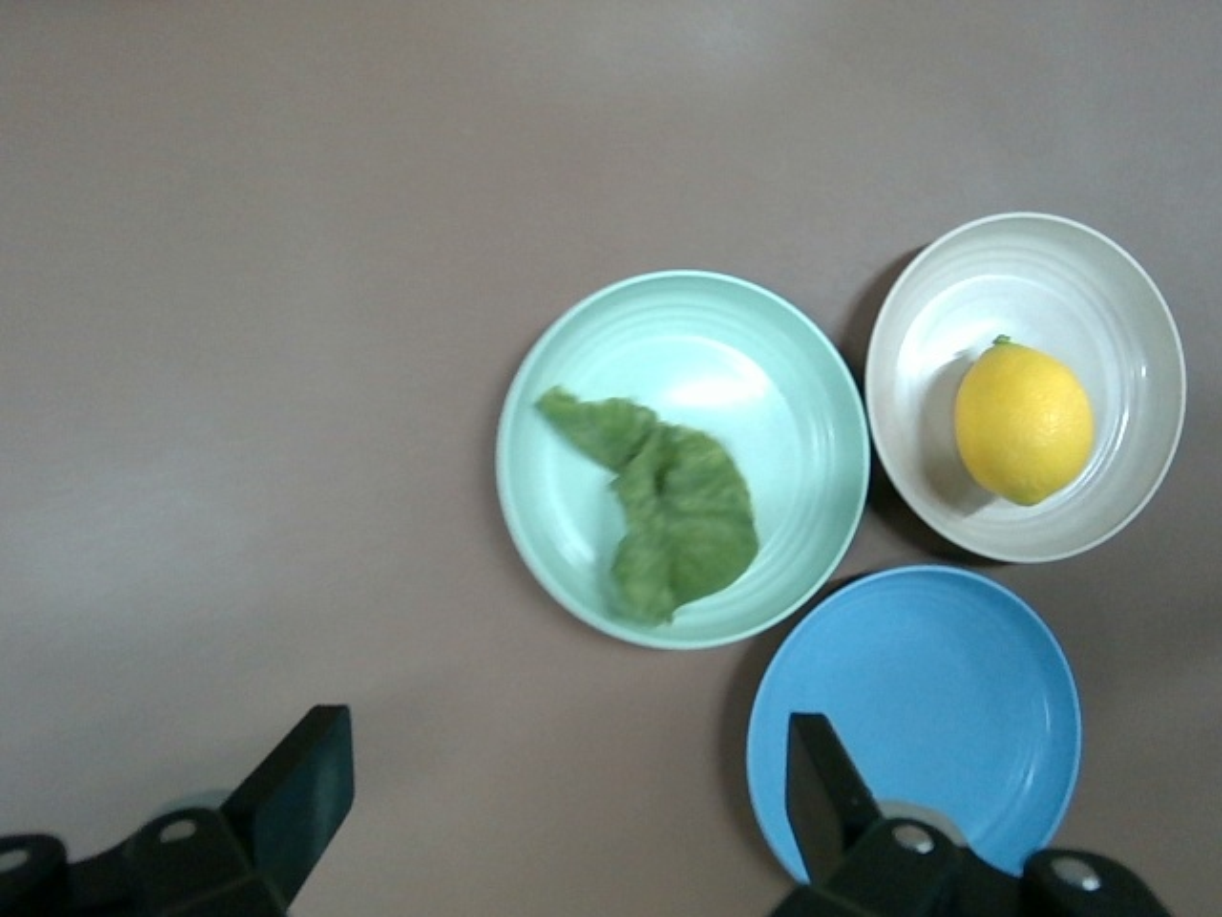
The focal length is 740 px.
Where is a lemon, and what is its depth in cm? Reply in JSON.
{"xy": [1022, 425], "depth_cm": 37.1}
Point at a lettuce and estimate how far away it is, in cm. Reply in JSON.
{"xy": [661, 509], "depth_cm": 39.3}
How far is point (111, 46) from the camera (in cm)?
37.6
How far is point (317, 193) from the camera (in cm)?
38.9
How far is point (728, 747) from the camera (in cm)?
42.0
